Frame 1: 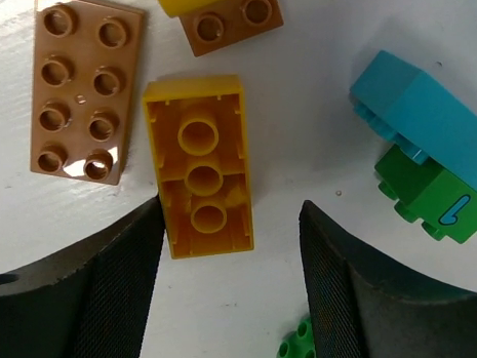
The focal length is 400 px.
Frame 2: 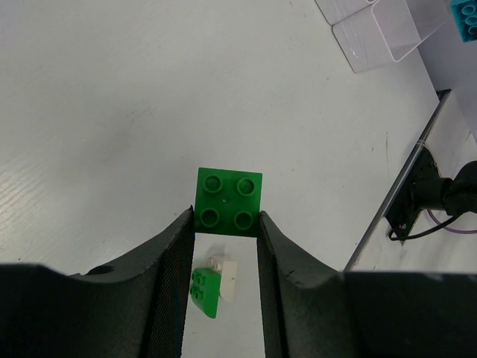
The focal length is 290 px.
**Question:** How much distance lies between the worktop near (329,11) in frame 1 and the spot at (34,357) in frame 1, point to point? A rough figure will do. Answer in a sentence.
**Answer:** I'd say 128 millimeters.

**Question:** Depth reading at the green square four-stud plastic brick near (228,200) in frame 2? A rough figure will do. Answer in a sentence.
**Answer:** Its depth is about 142 millimeters.

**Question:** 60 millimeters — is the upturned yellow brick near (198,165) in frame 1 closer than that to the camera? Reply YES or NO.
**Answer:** NO

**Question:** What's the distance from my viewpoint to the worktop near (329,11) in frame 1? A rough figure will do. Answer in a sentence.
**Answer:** It's about 135 millimeters away.

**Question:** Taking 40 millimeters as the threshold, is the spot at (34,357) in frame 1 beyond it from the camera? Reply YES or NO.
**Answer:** YES

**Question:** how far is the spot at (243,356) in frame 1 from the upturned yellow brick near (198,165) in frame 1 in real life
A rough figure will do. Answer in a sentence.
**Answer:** The distance is about 131 millimeters.

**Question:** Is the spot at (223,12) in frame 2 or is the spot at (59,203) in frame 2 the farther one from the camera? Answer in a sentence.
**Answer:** The spot at (223,12) in frame 2 is the more distant one.

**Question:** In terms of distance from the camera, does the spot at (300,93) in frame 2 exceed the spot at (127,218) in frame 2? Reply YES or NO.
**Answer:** YES

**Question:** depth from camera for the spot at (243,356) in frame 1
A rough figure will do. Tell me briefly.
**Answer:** Approximately 218 millimeters.

